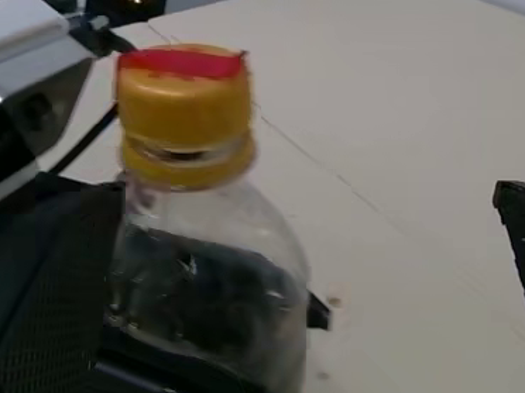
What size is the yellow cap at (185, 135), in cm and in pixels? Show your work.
Actual size ≈ 3.0 cm
Endpoints: (180, 46), (189, 186)
Size in the image = √((189 - 180)² + (186 - 46)²) = 140 px
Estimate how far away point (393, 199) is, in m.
0.40
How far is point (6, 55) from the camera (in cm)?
14.2
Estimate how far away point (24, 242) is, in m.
0.07
